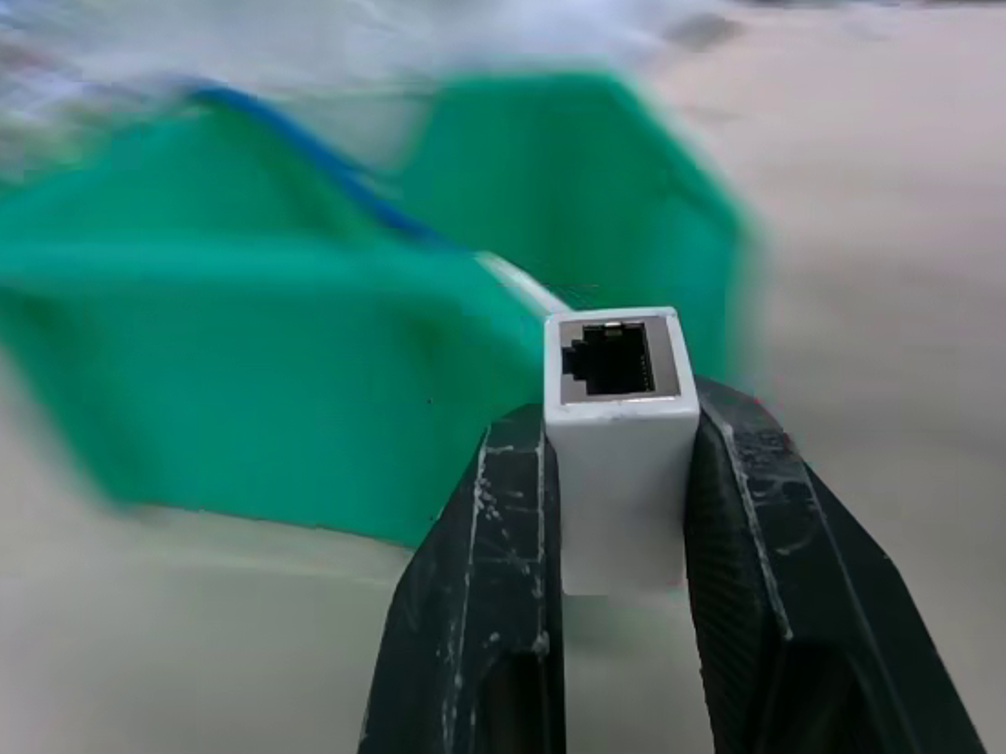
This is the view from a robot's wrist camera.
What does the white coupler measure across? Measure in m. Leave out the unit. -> 0.015
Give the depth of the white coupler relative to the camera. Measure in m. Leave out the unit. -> 0.079
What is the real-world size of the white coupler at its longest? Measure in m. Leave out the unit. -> 0.036
